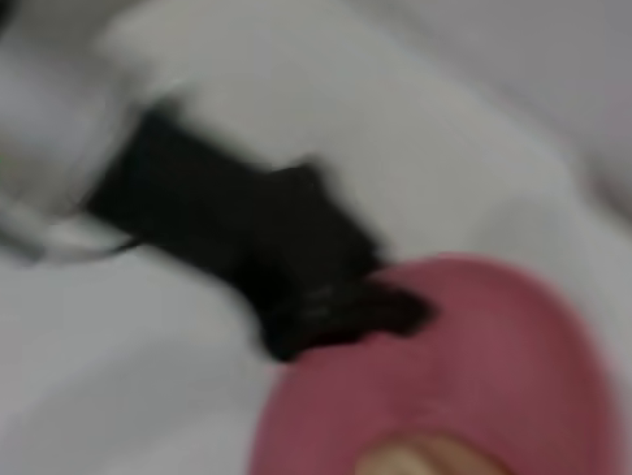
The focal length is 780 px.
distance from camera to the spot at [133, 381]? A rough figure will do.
0.48 m.
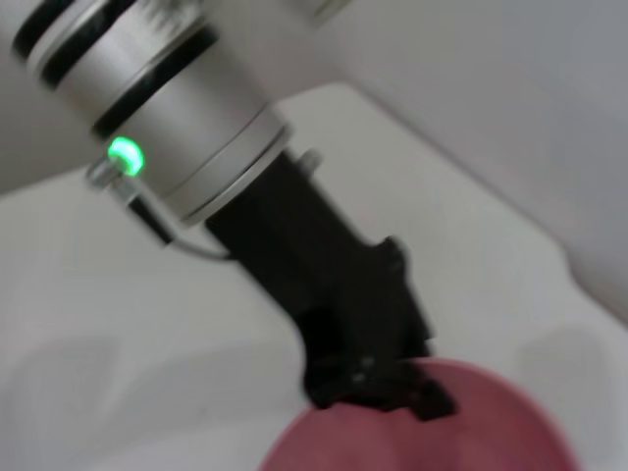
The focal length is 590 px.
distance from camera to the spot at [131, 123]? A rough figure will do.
0.22 m.
